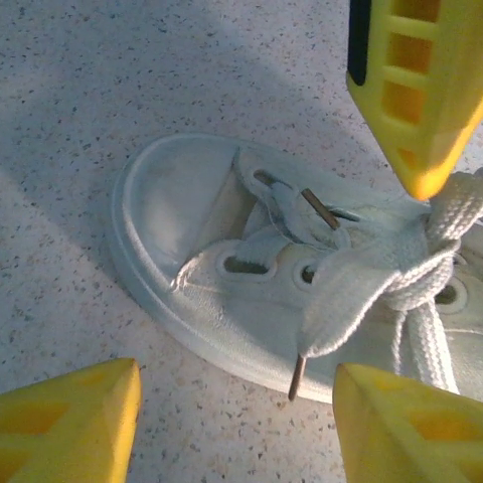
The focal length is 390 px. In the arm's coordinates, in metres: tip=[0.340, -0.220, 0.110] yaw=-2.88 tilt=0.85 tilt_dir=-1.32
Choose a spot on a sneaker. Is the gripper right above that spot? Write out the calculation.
Sneaker: pixel (264, 276)
Where the gripper would land: (234, 391)
Error right in the image ≈ 0.011 m
Error up in the image ≈ 0.041 m
Image right, in the arm's axes = (cos(yaw), sin(yaw)) = (cos(-2.88), sin(-2.88)) = (-0.966, -0.259)
Image up, in the arm's axes = (-sin(yaw), cos(yaw)) = (0.259, -0.966)
Move = error right × image right + error up × image up = 0.011 × (-0.966, -0.259) + 0.041 × (0.259, -0.966) = (0.000, -0.042) m
Goal = tip + move = (0.340, -0.220) + (0.000, -0.042) = (0.340, -0.262) m
Distance to move = √(0.000² + (-0.042)²) = 0.042 m
Lined up (within 0.02 m)? 0.042 ≥ 0.02, so no
